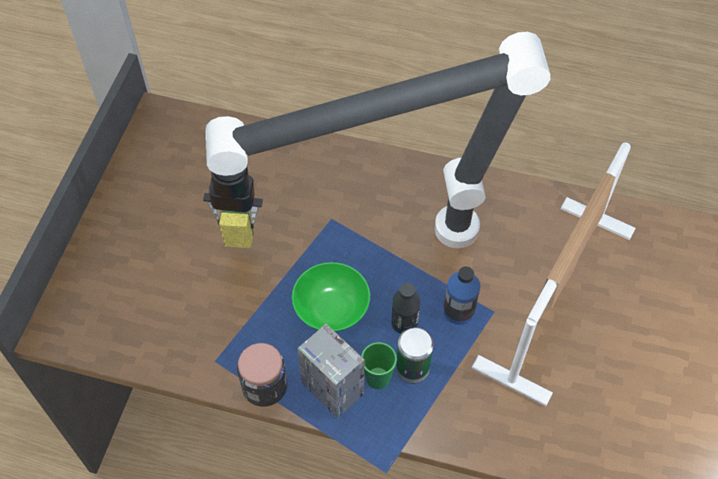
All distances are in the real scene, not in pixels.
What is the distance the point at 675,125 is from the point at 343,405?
1847 millimetres

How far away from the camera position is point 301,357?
1758 millimetres

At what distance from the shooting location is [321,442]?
257.9cm

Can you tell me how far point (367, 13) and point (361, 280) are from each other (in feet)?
5.621

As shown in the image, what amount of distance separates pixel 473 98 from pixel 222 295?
4.976 feet

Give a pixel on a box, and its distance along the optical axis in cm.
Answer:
(331, 370), 171.8 cm

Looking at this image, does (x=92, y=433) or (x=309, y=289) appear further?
(x=92, y=433)

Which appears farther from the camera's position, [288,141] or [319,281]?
[319,281]

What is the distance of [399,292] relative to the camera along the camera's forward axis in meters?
1.853

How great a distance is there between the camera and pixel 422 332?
70.91 inches

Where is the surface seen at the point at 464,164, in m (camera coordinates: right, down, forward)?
(0.203, -0.144, 1.842)

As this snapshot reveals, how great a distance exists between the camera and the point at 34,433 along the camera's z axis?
8.499 ft

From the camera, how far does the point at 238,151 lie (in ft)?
5.525

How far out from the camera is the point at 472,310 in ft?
6.258

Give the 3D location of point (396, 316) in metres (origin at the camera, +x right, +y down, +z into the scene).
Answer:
(0.074, 0.150, 1.882)

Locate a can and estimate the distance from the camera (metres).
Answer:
(414, 355), 1.777 metres

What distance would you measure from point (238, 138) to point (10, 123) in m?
1.741

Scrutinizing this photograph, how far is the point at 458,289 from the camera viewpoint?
1849 mm

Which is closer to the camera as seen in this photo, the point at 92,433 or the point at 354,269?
the point at 354,269
